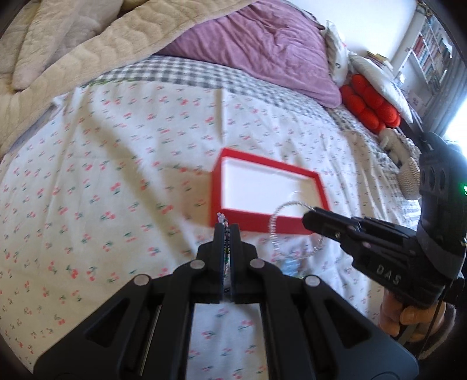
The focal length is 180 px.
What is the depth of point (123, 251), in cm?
17.1
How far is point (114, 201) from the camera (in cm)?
19.7
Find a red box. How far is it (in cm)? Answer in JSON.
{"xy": [250, 195], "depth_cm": 23.5}
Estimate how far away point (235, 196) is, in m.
0.23
